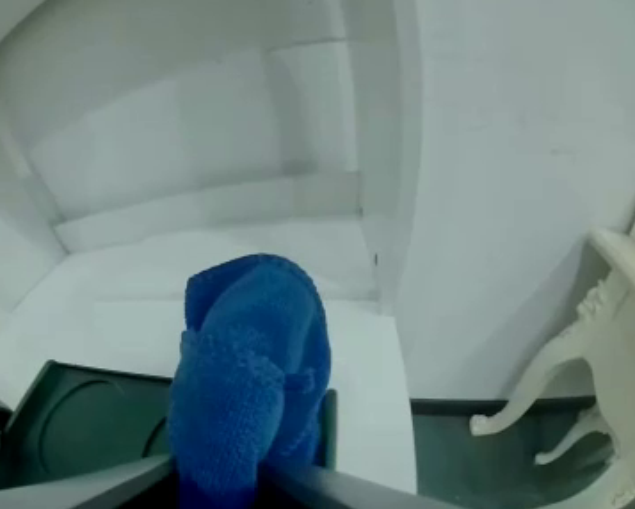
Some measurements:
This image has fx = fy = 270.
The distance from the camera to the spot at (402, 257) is 26.2 cm.
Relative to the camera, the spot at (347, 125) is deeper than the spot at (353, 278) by 9.1 cm.
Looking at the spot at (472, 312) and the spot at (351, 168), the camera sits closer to the spot at (351, 168).
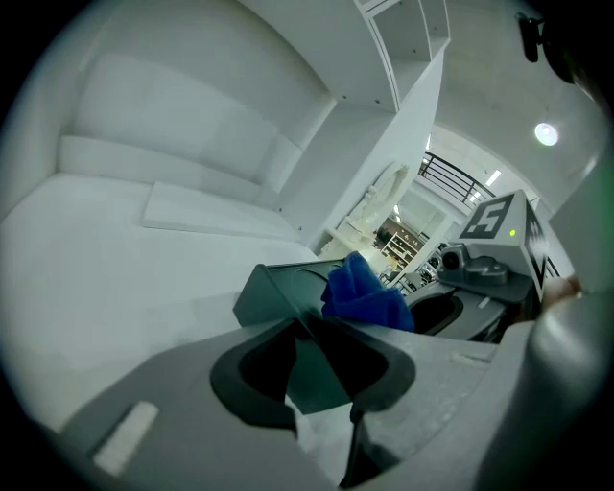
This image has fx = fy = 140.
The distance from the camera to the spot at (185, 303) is 13.1 cm.
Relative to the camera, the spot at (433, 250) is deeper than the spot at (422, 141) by 160.1 cm.
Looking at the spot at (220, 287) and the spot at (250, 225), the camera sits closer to the spot at (220, 287).
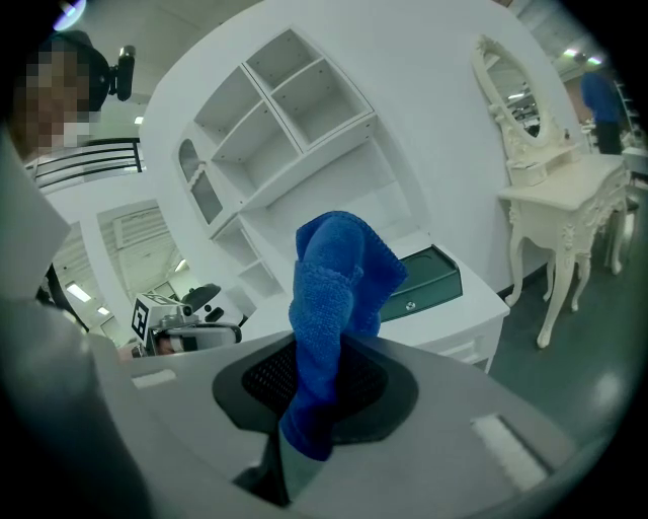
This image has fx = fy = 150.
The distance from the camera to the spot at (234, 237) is 88.5 cm.
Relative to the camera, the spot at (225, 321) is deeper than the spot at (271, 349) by 91.5 cm.
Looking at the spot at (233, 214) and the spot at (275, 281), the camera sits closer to the spot at (233, 214).
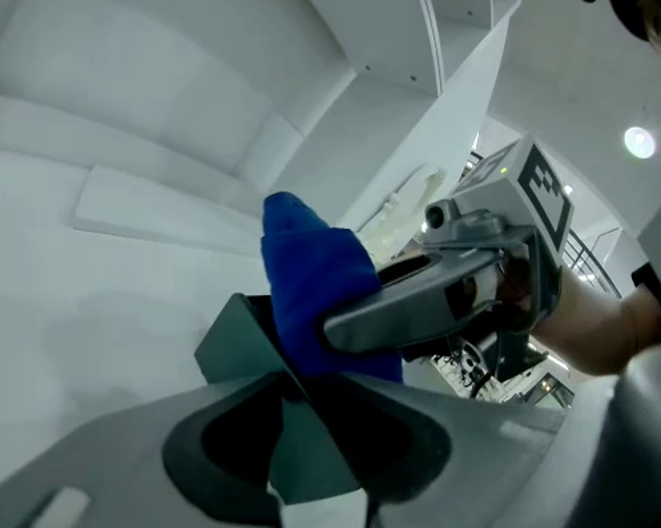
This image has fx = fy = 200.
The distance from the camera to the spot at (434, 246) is 15.4 cm.
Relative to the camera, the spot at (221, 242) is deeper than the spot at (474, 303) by 19.9 cm.
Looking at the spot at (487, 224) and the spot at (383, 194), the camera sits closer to the spot at (487, 224).
